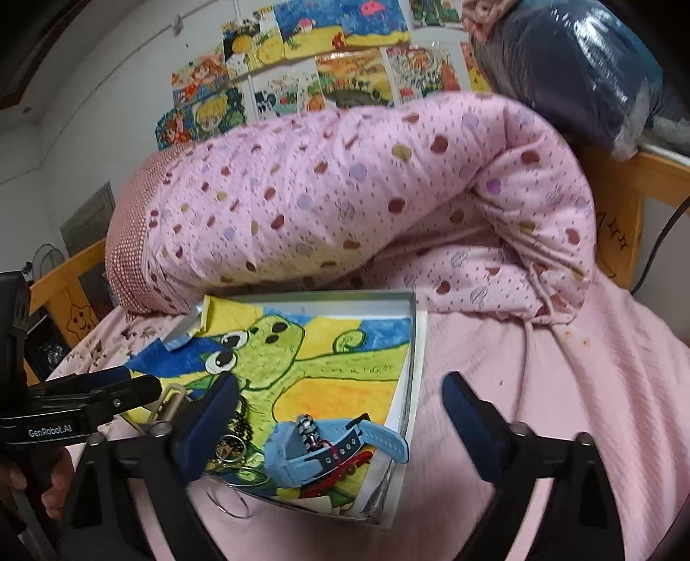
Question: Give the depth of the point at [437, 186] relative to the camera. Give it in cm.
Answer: 23.7 cm.

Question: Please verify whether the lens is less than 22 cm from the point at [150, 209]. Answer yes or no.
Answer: No.

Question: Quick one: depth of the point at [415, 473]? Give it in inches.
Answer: 6.2 in.

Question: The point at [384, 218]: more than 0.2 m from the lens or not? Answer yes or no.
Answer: Yes.

